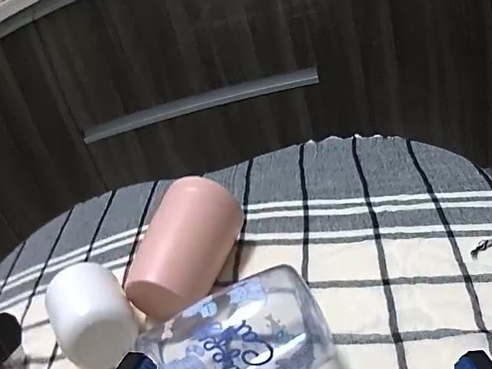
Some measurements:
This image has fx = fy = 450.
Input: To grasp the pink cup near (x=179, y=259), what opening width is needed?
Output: I'd put it at 2.6 inches.
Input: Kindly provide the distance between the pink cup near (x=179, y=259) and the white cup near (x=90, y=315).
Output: It's about 3.1 inches.
